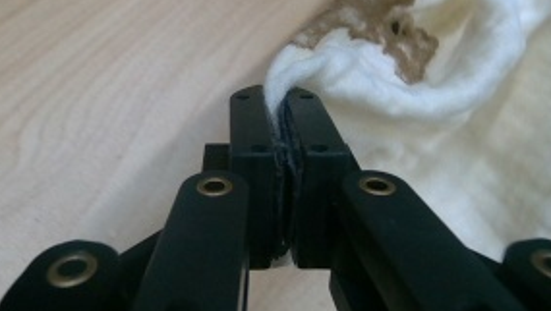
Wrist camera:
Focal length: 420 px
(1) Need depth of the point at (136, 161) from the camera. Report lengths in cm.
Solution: 15.2
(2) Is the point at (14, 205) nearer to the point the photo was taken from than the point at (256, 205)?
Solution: nope
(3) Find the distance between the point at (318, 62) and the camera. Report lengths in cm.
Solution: 14.1
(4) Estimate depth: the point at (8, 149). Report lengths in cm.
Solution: 14.4
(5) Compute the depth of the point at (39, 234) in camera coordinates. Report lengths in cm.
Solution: 13.5
